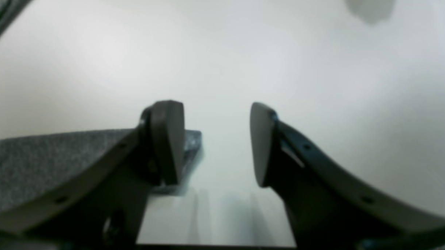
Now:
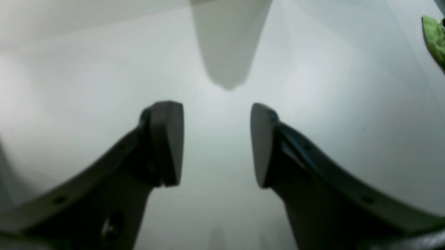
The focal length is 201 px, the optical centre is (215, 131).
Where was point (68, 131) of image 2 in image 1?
[203, 42]
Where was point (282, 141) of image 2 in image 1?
on the gripper
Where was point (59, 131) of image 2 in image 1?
[194, 40]
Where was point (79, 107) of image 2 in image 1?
[214, 19]
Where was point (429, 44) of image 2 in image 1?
out of view
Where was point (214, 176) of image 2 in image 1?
[346, 116]
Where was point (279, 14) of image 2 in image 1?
out of view
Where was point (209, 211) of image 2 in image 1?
[338, 151]
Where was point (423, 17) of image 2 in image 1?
out of view
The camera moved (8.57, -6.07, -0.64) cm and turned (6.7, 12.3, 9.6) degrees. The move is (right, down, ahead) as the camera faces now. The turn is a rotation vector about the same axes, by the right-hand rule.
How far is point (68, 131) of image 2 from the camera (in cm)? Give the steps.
In image 1: (203, 42)
Lens distortion: small
Corrected for the turn = (203, 42) rotated by (-6.7, -12.3, -9.6) degrees = (147, 72)
Disparity in x = 147 − 68 = 79 px
Pixels from centre = 147 − 215 = -68 px
Depth = (focal length × move right − pixels from centre × move ahead) / disparity = (201 × 8.57 − (-68) × (-0.64)) / 79 = (1722.57 − 43.52) / 79 = 1679.05 / 79 = 21.3 cm
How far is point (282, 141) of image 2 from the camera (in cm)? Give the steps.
In image 1: it moves with the camera, so can't triangulate
Depth by eye ≈ 8.2 cm
